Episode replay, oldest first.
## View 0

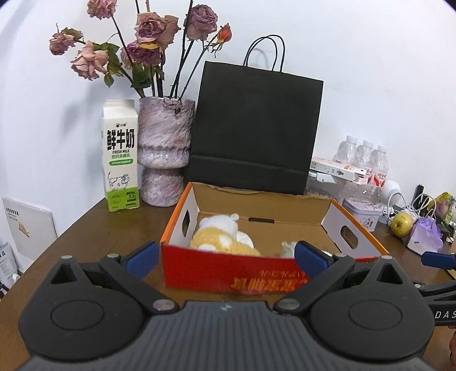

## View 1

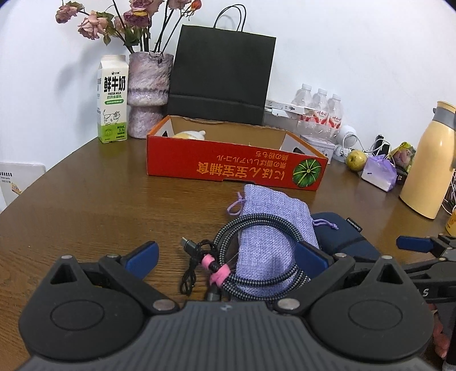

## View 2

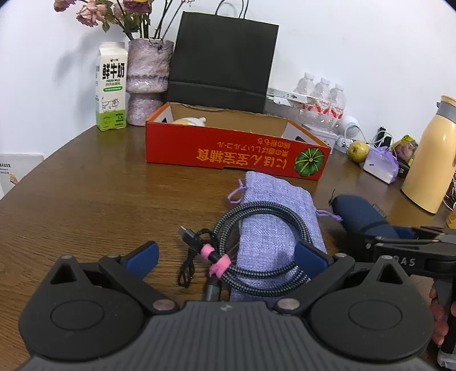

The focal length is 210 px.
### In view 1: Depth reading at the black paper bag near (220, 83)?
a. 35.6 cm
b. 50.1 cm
b

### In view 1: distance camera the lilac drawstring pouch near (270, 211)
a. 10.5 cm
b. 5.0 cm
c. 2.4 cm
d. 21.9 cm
d

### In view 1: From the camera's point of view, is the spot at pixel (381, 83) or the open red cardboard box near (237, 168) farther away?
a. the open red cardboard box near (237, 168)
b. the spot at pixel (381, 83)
b

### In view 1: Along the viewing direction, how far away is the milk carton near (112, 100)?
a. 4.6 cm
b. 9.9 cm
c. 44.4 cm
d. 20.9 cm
c

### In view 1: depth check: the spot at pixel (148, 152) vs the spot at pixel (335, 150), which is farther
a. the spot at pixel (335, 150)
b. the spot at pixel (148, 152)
a

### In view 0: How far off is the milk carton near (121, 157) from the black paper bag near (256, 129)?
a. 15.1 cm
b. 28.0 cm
b

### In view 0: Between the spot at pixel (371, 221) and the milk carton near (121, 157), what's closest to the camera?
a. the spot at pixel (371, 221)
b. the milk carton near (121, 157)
b

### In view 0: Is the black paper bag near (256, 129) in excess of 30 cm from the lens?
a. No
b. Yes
b

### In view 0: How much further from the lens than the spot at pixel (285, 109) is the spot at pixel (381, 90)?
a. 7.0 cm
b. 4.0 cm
a

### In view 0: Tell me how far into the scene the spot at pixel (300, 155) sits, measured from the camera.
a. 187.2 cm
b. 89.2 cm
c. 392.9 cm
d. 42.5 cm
d

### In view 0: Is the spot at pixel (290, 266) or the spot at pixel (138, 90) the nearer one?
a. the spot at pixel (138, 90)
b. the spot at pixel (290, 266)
b

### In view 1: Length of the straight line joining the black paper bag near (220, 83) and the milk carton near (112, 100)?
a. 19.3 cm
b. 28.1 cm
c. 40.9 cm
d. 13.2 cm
b

